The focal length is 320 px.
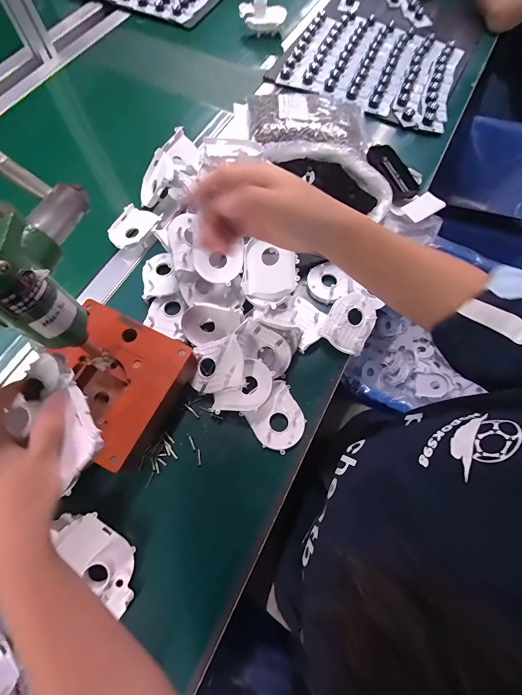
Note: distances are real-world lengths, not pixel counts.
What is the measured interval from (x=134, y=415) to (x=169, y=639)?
225mm

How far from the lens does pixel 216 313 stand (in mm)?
414

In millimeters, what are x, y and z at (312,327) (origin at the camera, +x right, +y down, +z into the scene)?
(72, -28, 443)

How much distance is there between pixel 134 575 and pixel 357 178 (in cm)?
58.7

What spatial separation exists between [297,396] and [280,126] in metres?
0.448

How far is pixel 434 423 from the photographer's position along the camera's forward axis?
28.9 cm

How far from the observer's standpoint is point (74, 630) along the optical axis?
0.715ft

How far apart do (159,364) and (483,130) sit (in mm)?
1038

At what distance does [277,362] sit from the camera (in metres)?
0.417

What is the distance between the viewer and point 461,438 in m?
0.233

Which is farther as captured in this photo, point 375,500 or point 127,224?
point 127,224

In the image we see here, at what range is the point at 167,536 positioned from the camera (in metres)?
0.359

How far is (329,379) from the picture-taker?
1.410 feet

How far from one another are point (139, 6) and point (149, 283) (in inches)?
29.20

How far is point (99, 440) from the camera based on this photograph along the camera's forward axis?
0.262 meters

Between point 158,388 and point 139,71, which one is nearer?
point 158,388

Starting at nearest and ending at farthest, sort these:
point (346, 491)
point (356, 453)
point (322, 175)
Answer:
point (346, 491) → point (356, 453) → point (322, 175)

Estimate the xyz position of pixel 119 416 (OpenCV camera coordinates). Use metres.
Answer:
(-0.151, 0.074, 0.339)

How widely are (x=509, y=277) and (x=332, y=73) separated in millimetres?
584

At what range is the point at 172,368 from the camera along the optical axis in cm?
36.5

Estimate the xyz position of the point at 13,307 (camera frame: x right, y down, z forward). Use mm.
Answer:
(-158, -25, 202)

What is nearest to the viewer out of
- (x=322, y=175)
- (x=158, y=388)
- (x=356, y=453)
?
(x=356, y=453)

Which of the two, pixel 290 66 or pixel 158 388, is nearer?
pixel 158 388
